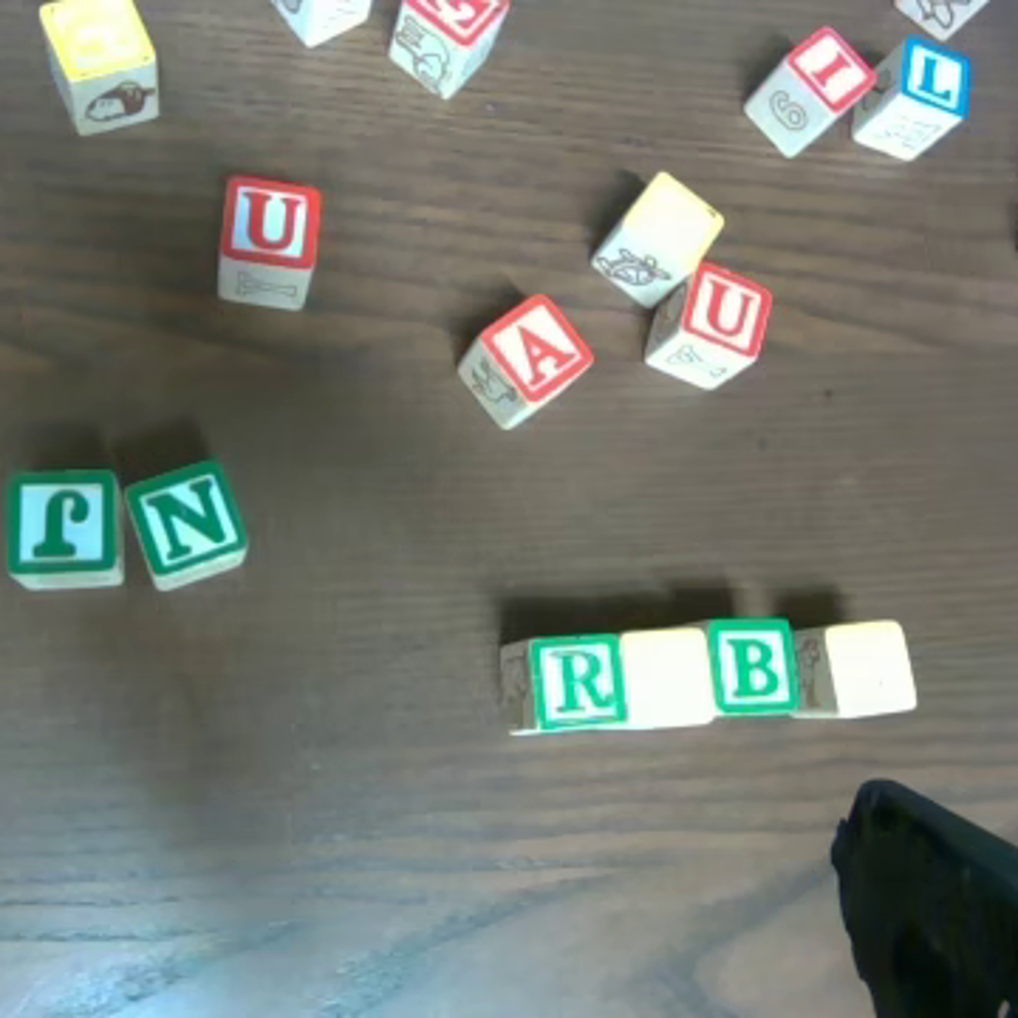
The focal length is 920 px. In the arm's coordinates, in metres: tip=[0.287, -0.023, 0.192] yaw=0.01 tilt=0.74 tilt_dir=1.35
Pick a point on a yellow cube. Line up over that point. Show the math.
Yellow cube: pixel (103, 52)
Where the gripper would land: (251, 780)
Offset right in the picture ≈ -0.062 m
Offset up in the picture ≈ 0.227 m
Picture right, in the arm's axes = (cos(yaw), sin(yaw)) = (cos(0.01), sin(0.01)) = (1.000, 0.010)
Picture up, in the arm's axes = (-sin(yaw), cos(yaw)) = (-0.010, 1.000)
Move = offset right × picture right + offset up × picture up = -0.062 × (1.000, 0.010) + 0.227 × (-0.010, 1.000) = (-0.064, 0.226) m
Target = tip + move = (0.287, -0.023) + (-0.064, 0.226) = (0.223, 0.203) m
Distance to move = √((-0.064)² + 0.226²) = 0.235 m
Lined up already (within 0.02 m)? 0.235 ≥ 0.02, so no
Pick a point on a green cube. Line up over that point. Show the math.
Green cube: pixel (185, 504)
Where the gripper would land: (251, 780)
Offset right in the picture ≈ -0.025 m
Offset up in the picture ≈ 0.078 m
Picture right, in the arm's axes = (cos(yaw), sin(yaw)) = (cos(0.01), sin(0.01)) = (1.000, 0.010)
Picture up, in the arm's axes = (-sin(yaw), cos(yaw)) = (-0.010, 1.000)
Move = offset right × picture right + offset up × picture up = -0.025 × (1.000, 0.010) + 0.078 × (-0.010, 1.000) = (-0.026, 0.078) m
Target = tip + move = (0.287, -0.023) + (-0.026, 0.078) = (0.261, 0.055) m
Distance to move = √((-0.026)² + 0.078²) = 0.082 m
Lined up already (within 0.02 m)? 0.082 ≥ 0.02, so no
